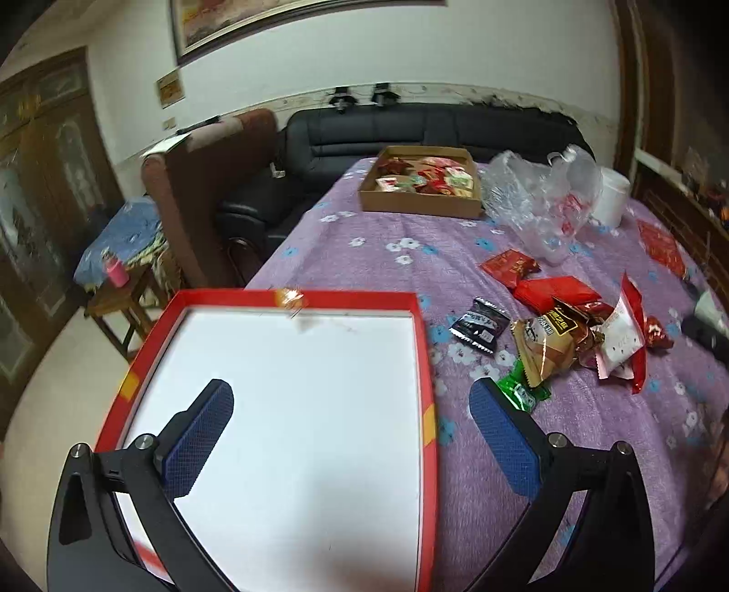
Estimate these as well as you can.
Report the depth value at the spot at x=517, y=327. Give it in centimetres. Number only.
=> 23.1
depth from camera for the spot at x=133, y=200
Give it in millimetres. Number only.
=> 1913
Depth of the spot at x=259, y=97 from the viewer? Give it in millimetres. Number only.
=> 1463
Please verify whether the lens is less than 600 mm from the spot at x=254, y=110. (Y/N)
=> N
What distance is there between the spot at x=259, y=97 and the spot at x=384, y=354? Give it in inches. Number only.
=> 77.5
